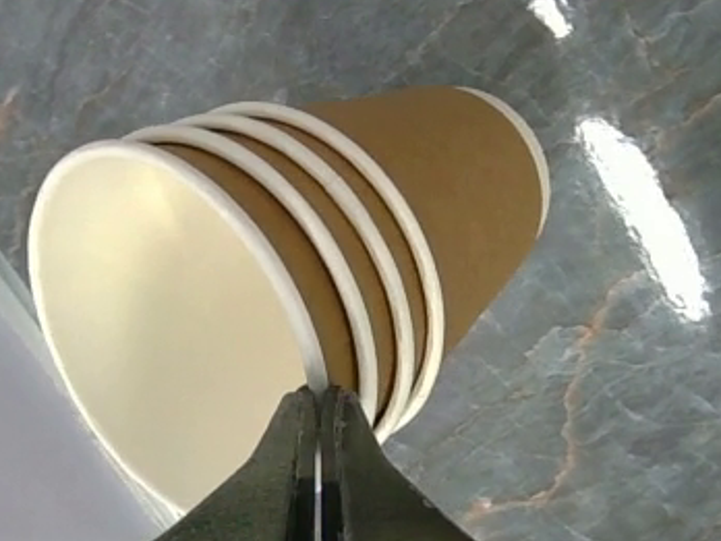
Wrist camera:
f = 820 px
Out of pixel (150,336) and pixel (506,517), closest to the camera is pixel (150,336).
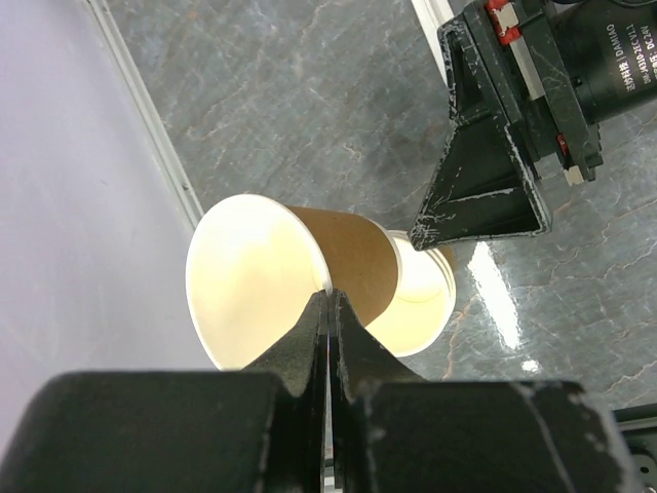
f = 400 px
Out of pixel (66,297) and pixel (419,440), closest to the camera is pixel (419,440).
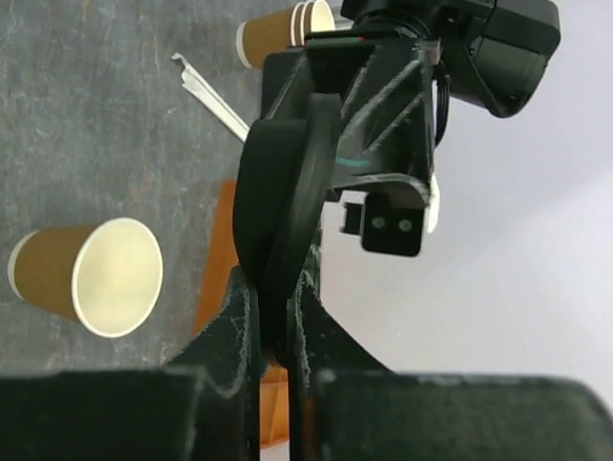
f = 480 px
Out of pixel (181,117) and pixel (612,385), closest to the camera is pixel (181,117).
